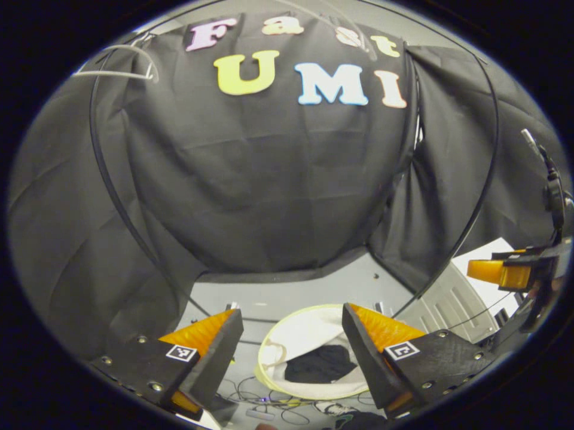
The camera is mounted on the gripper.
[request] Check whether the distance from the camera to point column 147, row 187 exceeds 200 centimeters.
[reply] nope
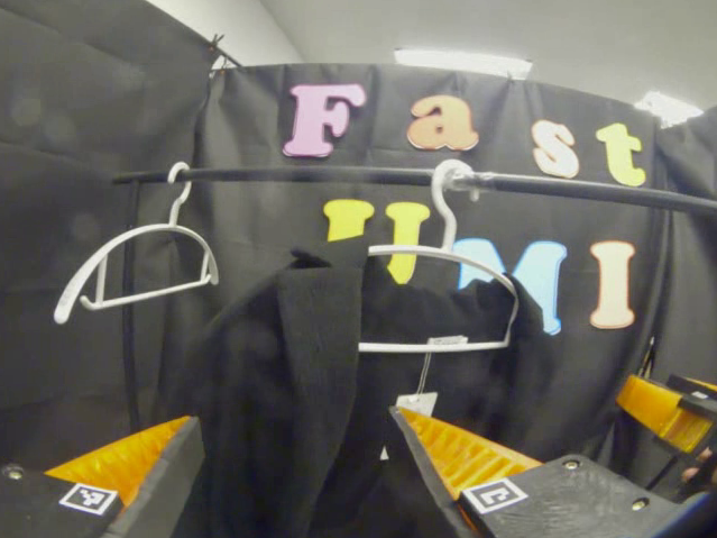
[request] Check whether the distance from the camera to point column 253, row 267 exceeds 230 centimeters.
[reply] nope
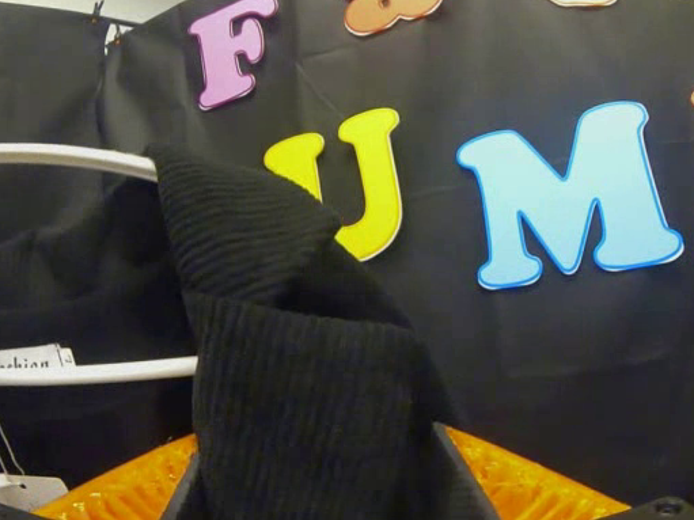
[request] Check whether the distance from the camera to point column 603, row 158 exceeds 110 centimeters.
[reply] nope
